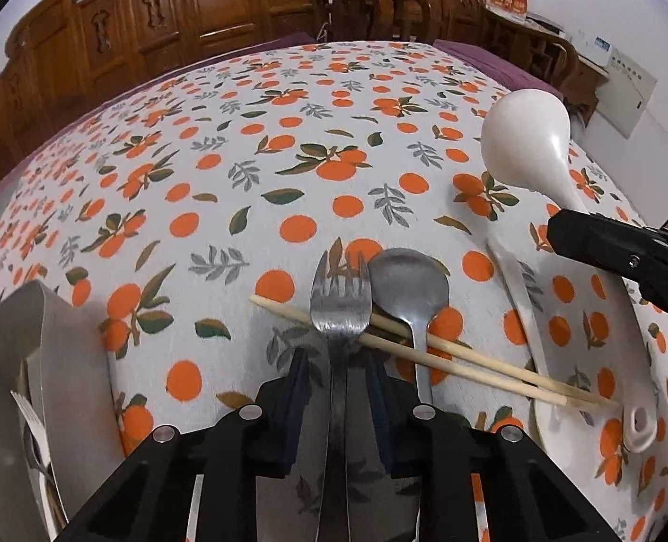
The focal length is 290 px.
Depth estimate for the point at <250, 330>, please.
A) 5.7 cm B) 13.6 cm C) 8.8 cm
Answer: B
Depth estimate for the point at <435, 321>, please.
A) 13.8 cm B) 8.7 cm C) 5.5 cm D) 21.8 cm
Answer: A
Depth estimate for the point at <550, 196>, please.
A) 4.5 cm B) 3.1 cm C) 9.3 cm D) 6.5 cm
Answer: C
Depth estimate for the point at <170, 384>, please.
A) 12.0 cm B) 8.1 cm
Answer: A
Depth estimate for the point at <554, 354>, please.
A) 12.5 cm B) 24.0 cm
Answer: A
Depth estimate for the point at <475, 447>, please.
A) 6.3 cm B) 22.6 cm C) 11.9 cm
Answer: A
